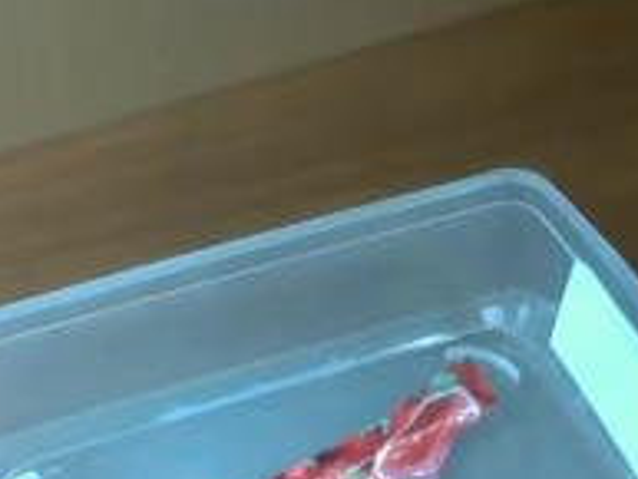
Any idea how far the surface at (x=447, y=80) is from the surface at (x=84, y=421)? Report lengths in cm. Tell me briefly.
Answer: Straight-line distance, the surface at (x=447, y=80) to the surface at (x=84, y=421): 35.1cm.
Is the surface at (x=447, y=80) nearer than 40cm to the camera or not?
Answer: nope
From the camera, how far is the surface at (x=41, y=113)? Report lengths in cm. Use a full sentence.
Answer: The depth of the surface at (x=41, y=113) is 69.7cm.
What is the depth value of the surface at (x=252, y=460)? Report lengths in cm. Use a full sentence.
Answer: Seen from the camera, the surface at (x=252, y=460) lies at a depth of 51.7cm.
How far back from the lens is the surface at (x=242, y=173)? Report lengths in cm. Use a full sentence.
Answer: Along the camera's viewing axis, the surface at (x=242, y=173) is 67.6cm out.
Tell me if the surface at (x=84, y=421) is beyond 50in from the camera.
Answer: nope
